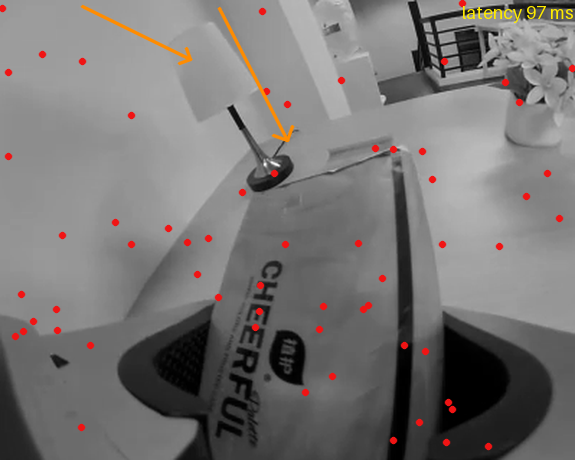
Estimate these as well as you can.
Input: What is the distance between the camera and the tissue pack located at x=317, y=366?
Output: Maybe 73 mm.
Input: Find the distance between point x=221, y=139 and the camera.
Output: Estimated at 744 mm.
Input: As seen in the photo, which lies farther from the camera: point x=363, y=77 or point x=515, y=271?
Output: That's point x=363, y=77.
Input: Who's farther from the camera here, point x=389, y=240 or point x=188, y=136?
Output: Point x=188, y=136.
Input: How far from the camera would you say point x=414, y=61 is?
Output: Roughly 3388 mm.
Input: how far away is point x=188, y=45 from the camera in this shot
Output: 324 mm or so.
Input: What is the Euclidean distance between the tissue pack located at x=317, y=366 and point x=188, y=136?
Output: Looks like 725 mm.
